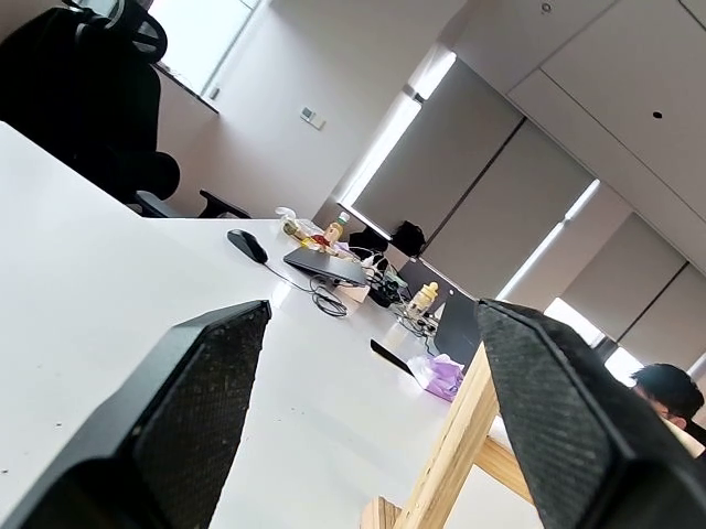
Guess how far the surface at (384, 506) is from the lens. 0.304 metres.
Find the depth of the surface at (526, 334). 0.073 metres.
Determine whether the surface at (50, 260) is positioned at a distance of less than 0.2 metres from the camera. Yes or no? No.
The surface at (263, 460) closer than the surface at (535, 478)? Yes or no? No.
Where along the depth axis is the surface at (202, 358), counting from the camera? 0.065 metres.
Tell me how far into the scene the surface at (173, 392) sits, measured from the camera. 0.056 metres.
